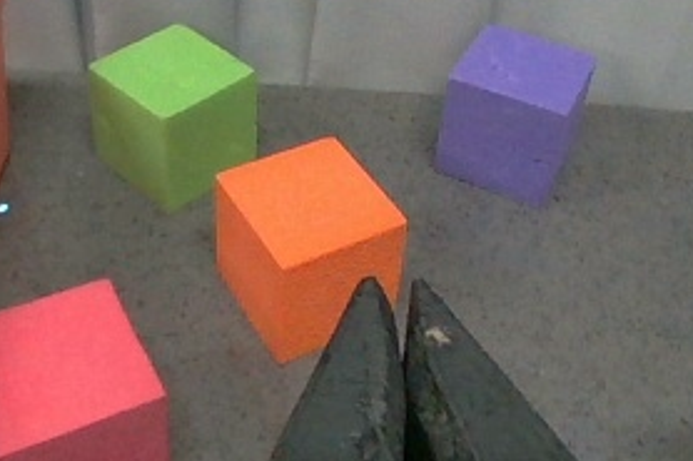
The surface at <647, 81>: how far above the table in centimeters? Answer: 2.1
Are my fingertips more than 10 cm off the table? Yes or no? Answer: Yes.
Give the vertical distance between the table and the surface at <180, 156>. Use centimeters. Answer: 3.4
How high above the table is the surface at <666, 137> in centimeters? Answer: 0.0
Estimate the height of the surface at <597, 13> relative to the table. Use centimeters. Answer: 6.3
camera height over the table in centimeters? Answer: 33.6
